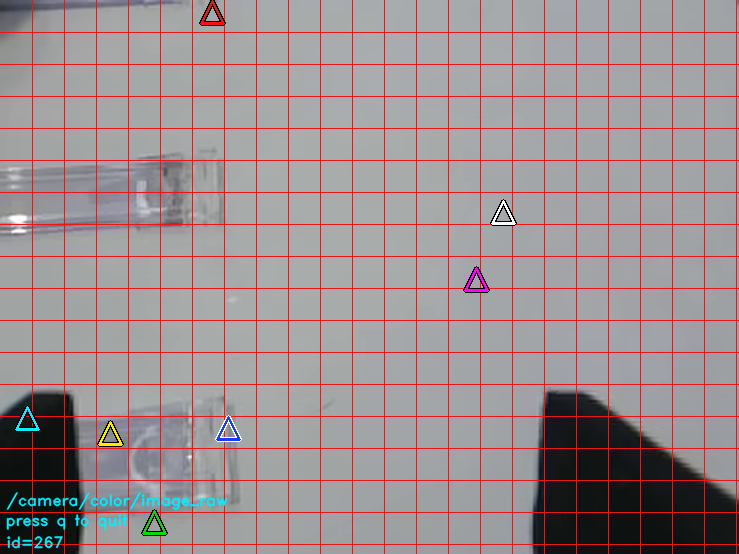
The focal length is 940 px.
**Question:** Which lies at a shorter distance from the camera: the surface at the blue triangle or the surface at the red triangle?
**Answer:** surface at the blue triangle

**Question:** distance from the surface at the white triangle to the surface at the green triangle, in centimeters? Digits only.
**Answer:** 19.0

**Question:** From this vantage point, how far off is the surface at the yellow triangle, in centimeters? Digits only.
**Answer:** 31.6

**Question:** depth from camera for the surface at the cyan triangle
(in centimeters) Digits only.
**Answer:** 10.5

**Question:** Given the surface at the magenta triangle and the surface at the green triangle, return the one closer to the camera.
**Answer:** surface at the green triangle

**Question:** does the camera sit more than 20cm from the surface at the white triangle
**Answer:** Yes

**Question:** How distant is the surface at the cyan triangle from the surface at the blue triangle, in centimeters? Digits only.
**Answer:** 22.0

